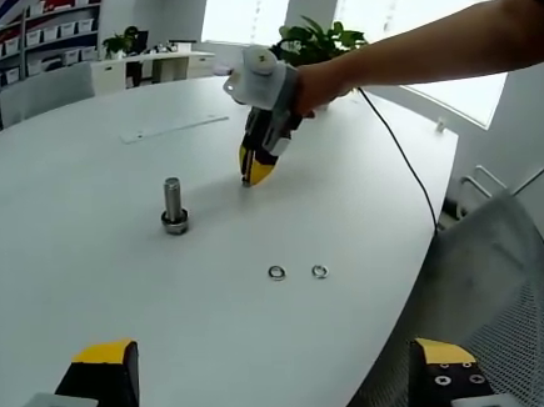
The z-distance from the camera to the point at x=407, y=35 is 25.8 cm.
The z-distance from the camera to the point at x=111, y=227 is 29.0 cm.
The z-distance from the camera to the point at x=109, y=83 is 203.2 cm.
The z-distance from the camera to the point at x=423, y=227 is 41.4 cm.
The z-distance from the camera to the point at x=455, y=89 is 184.2 cm.
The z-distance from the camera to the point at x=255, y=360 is 19.4 cm.
